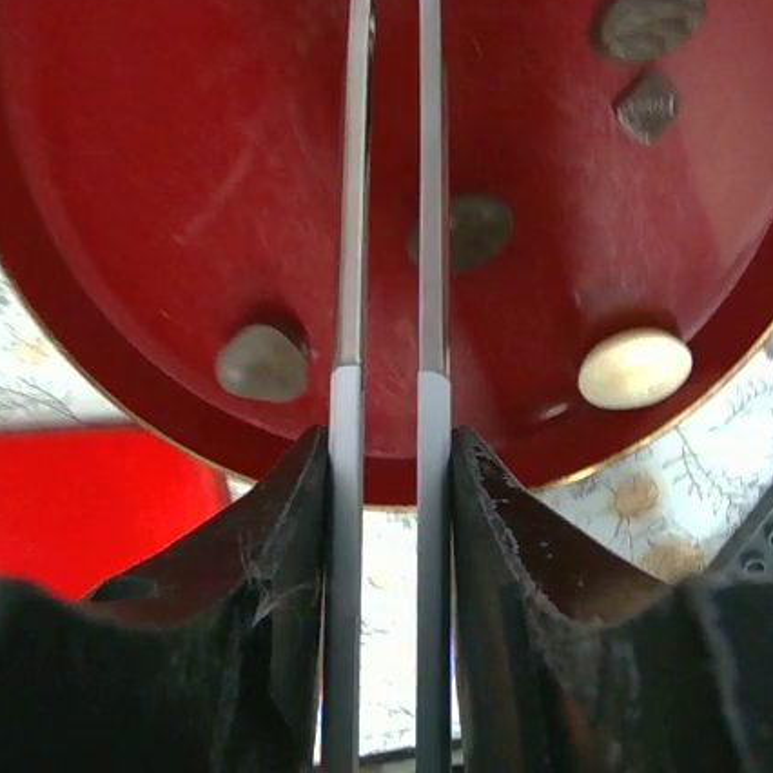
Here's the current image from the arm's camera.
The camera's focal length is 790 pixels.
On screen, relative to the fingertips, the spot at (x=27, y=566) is lower.
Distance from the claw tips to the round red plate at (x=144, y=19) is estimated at 19.8 centimeters.
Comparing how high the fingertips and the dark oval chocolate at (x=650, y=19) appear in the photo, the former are lower.
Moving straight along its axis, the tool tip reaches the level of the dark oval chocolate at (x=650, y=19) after 15.2 centimeters.
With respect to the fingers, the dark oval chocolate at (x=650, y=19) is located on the right.
